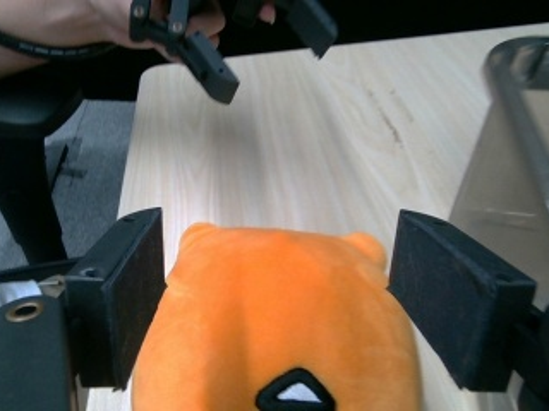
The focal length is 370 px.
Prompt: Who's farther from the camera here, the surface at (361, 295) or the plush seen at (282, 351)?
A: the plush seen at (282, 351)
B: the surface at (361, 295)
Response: B: the surface at (361, 295)

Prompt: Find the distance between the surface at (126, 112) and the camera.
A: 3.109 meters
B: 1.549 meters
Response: B: 1.549 meters

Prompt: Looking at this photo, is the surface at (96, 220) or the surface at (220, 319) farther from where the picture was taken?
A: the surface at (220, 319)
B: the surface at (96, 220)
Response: B: the surface at (96, 220)

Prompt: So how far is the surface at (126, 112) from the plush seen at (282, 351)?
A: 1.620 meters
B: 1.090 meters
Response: A: 1.620 meters

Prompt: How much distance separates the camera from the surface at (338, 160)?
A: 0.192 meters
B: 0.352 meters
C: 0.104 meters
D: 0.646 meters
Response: B: 0.352 meters

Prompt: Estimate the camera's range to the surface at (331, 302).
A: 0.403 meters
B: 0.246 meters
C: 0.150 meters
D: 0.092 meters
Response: C: 0.150 meters

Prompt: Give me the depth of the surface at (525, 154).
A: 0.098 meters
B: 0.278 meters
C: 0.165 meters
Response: C: 0.165 meters

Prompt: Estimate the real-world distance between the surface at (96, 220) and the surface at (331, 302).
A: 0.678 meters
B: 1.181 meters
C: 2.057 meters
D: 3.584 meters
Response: B: 1.181 meters

